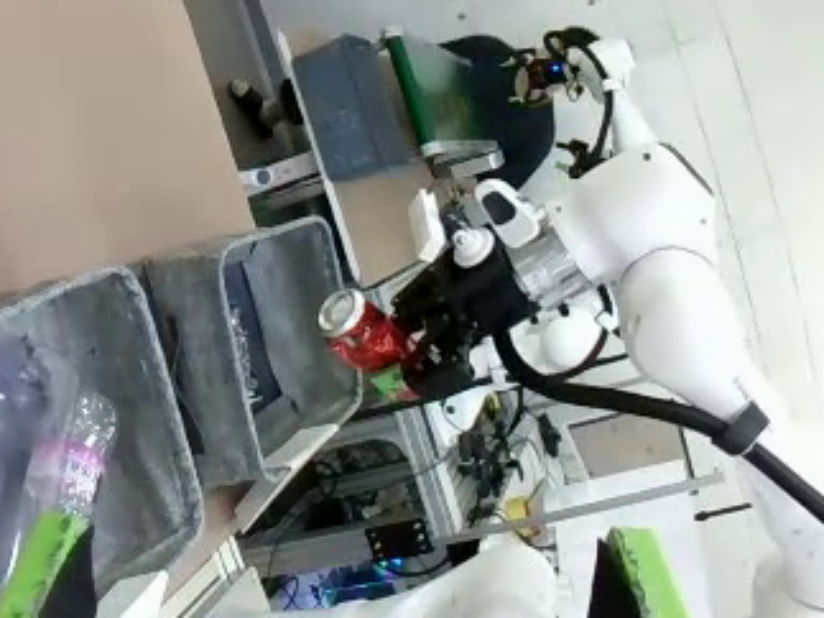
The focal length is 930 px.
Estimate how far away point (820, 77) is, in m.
3.138
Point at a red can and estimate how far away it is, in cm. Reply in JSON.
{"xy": [353, 325], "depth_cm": 83.7}
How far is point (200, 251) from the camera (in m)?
0.870
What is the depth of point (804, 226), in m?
3.289
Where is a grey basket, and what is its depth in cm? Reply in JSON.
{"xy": [93, 320], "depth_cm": 69.5}
